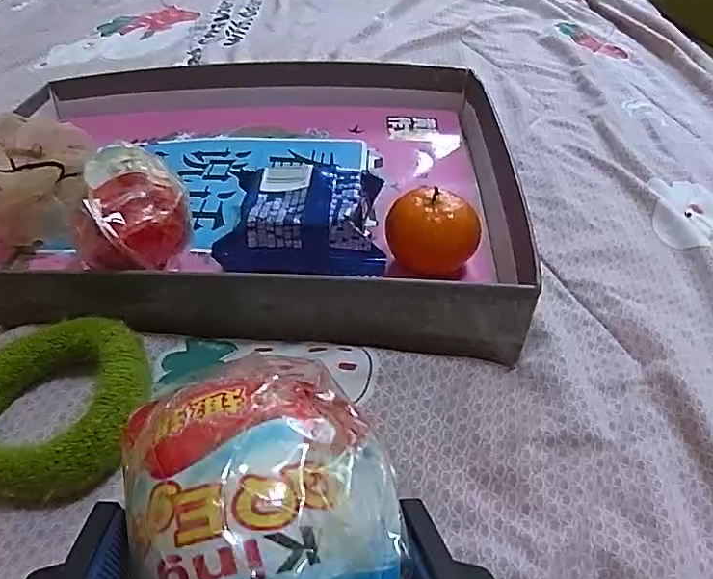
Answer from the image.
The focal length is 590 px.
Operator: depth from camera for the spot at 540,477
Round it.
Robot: 0.17 m
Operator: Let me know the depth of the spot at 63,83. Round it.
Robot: 0.38 m
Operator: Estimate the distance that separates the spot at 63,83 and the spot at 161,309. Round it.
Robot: 0.27 m
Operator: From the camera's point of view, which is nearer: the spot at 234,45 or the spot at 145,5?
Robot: the spot at 234,45
